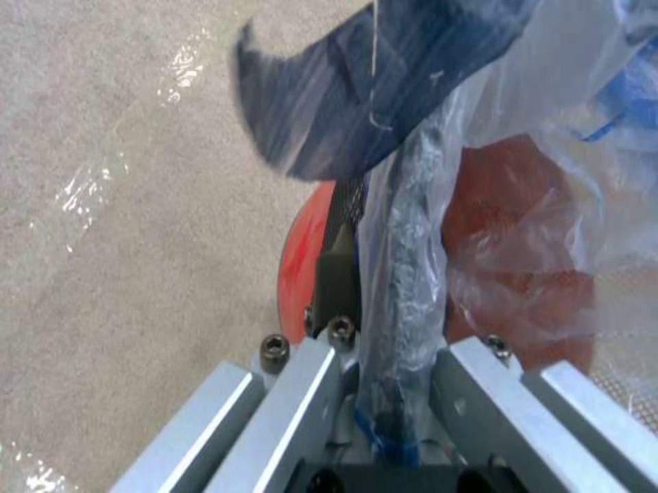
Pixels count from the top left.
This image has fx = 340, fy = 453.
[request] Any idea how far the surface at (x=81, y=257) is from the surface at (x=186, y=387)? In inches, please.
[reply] 6.0 inches
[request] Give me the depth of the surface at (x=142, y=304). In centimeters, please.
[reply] 36.7 centimeters
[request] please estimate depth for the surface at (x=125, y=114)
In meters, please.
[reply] 0.401 meters
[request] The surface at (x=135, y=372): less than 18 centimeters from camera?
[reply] no
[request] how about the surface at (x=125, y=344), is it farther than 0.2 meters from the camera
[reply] yes
